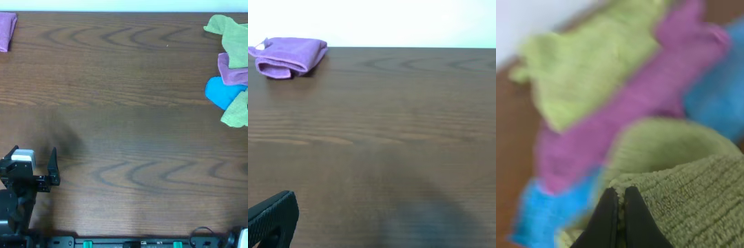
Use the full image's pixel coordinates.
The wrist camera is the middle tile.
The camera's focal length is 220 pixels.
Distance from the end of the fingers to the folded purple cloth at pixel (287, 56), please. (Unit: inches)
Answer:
17.1 in.
